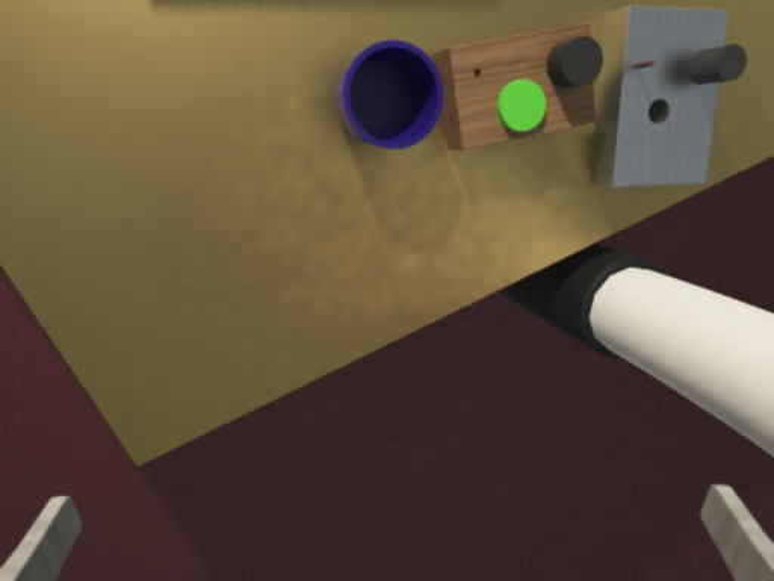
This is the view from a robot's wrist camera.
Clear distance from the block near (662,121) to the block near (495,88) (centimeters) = 2.0
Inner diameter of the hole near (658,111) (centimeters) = 1.8
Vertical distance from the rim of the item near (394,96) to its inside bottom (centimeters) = 4.6
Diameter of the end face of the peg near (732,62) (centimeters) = 2.5
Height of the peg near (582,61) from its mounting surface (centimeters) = 2.1
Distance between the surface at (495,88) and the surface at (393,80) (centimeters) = 7.1
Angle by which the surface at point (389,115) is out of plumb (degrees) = 90
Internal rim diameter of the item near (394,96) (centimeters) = 5.7
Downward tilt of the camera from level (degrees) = 70
